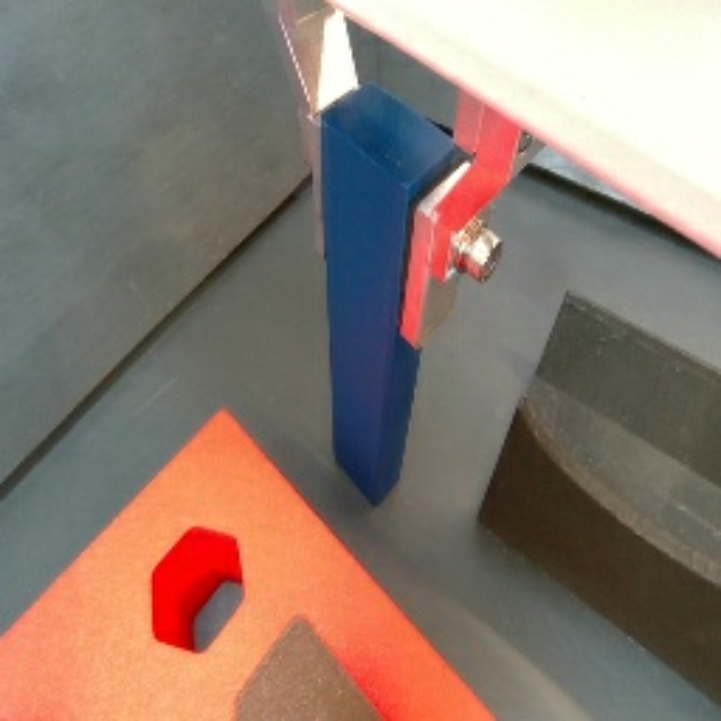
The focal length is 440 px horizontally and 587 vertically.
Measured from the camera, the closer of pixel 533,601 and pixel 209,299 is pixel 533,601.
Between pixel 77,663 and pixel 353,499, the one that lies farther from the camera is pixel 353,499.
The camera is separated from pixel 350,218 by 14.2 centimeters.
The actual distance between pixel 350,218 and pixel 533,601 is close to 15.7 centimeters.
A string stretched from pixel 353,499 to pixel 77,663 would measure 12.6 centimeters.
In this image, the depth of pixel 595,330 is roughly 23.9 centimeters.
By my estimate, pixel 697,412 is 22.1 centimeters from the camera.
